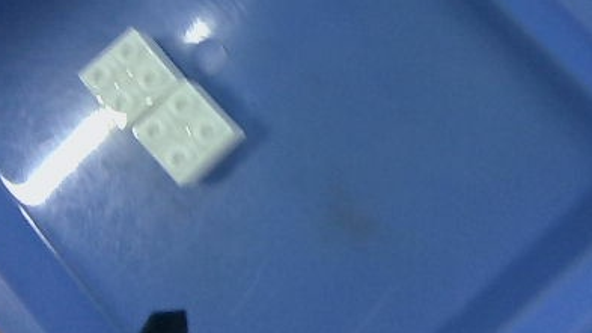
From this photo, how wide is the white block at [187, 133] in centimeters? ~3.4 cm
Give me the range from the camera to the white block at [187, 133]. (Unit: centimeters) ~29.1 cm
